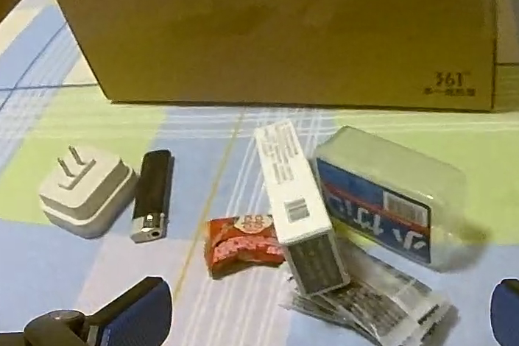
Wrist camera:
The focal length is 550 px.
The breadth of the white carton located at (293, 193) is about 26 mm.
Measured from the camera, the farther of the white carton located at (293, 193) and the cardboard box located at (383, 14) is the cardboard box.
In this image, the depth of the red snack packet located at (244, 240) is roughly 324 mm.
